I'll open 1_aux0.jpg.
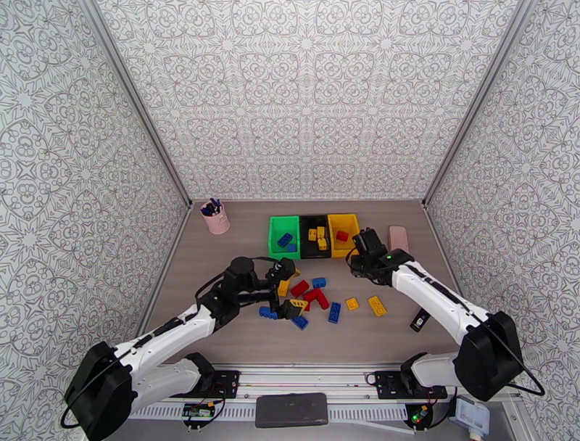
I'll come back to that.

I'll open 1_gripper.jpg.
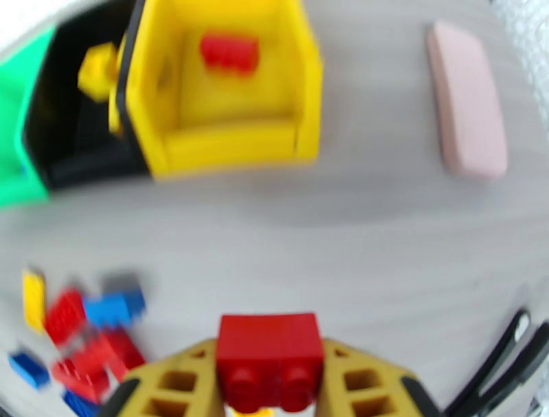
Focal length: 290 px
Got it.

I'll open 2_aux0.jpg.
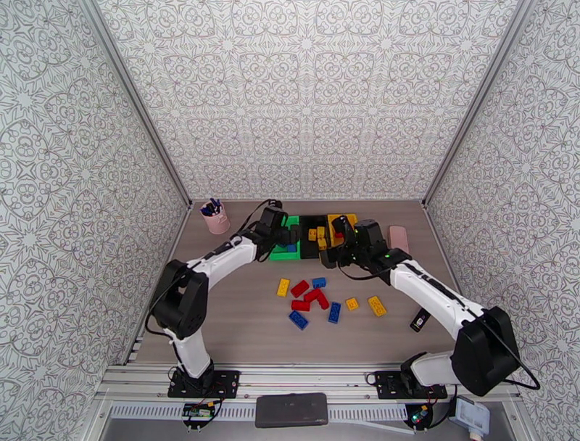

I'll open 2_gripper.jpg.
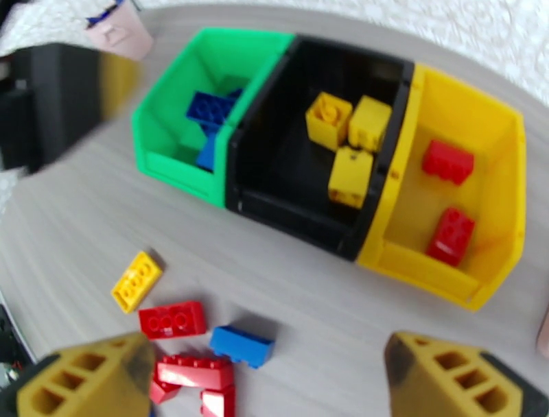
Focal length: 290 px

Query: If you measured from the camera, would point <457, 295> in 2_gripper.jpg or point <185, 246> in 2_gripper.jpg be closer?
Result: point <457, 295> in 2_gripper.jpg
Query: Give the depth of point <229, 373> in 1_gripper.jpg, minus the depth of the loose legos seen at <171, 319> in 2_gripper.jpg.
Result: -6.7 inches
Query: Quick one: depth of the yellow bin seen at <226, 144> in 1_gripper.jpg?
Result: 7.2 inches
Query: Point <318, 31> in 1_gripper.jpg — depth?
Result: 9.4 inches
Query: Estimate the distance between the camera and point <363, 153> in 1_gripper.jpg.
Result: 8.8 inches
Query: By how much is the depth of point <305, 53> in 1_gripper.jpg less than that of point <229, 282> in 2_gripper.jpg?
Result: 4.3 inches
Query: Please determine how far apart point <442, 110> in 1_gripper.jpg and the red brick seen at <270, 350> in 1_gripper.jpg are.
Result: 9.9 inches
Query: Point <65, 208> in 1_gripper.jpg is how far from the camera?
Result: 9.1 inches
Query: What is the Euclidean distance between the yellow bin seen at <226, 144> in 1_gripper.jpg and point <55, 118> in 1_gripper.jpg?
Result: 7.1 inches
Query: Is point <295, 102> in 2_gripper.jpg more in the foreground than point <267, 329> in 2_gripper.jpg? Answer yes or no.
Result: no
